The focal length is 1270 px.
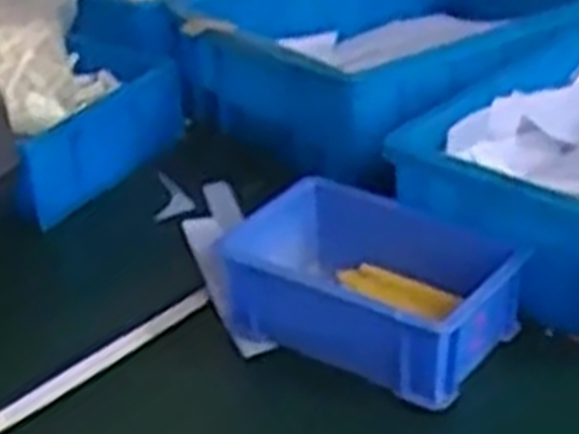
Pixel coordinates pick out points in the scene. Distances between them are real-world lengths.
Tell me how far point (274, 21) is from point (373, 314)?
378mm

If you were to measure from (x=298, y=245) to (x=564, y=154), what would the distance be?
18.4 centimetres

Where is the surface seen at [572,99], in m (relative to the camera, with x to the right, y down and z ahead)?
(0.186, -0.077, 0.831)

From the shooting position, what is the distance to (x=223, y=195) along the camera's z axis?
0.820 m

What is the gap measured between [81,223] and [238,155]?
0.126 meters

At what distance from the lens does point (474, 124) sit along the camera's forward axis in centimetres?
74.5

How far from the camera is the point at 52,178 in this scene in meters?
0.799

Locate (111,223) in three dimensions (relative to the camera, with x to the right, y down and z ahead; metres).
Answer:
(-0.117, 0.004, 0.842)

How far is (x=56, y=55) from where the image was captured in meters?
0.862

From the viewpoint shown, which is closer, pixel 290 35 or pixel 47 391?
pixel 47 391

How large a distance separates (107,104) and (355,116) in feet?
0.559

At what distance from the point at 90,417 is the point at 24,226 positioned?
0.530ft

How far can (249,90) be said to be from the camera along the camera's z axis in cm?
85.9

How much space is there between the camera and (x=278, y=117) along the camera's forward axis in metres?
0.849

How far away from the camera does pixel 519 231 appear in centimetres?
65.3

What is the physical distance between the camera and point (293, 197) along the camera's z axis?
0.729 metres

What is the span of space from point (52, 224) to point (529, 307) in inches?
12.20

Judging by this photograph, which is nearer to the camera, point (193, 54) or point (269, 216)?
point (269, 216)

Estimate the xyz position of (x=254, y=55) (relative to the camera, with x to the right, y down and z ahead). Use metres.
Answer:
(-0.023, -0.104, 0.834)

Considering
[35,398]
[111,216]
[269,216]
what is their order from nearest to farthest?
[35,398], [269,216], [111,216]

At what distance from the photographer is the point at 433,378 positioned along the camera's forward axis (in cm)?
61.2

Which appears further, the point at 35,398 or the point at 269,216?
the point at 269,216

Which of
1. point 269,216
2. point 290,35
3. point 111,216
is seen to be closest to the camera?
point 269,216
